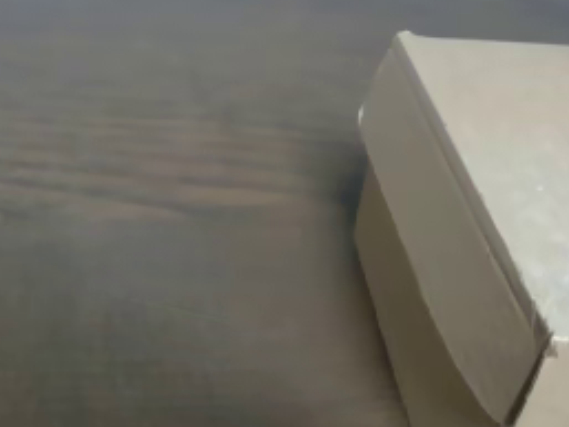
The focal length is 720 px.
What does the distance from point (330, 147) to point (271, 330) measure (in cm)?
12.2

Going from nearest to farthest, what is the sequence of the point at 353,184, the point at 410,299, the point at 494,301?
the point at 494,301, the point at 410,299, the point at 353,184

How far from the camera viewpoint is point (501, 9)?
50.6cm

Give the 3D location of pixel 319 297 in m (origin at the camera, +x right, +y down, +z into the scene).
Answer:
(0.015, 0.035, 0.295)

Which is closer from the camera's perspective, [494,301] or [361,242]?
[494,301]

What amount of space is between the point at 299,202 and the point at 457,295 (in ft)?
0.492

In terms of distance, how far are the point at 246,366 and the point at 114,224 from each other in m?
0.090

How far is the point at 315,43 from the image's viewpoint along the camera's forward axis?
441 millimetres

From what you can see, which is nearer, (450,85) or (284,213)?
(450,85)

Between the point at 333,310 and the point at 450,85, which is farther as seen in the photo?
the point at 333,310

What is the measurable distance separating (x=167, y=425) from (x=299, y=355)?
2.19 inches

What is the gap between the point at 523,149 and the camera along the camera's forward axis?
8.15 inches

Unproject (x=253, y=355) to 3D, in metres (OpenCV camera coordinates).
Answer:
(-0.011, 0.053, 0.271)

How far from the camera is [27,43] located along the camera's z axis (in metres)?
0.404

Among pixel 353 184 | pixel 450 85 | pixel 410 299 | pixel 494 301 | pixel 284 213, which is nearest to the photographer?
pixel 494 301

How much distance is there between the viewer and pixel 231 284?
0.970 ft

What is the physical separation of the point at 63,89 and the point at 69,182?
0.229 feet

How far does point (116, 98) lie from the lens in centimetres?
37.8

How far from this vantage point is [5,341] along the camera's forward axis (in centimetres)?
26.6

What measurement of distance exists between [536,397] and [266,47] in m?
0.308

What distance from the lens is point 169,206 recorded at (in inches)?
12.79

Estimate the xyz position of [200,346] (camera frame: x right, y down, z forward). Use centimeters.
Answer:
(-3.1, 5.0, 27.2)

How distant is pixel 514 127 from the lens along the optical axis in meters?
0.216
